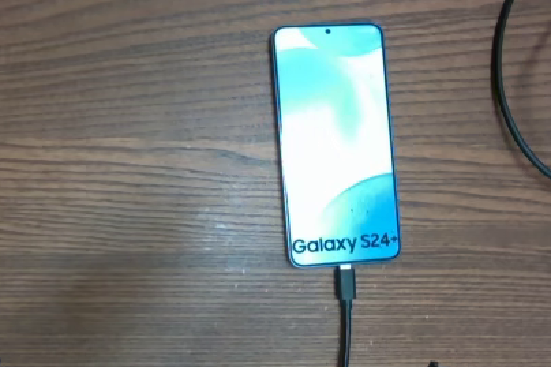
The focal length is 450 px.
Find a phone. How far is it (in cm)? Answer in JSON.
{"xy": [328, 56], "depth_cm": 28.9}
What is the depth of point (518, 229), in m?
0.307
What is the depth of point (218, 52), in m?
0.292
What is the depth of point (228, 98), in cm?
29.2
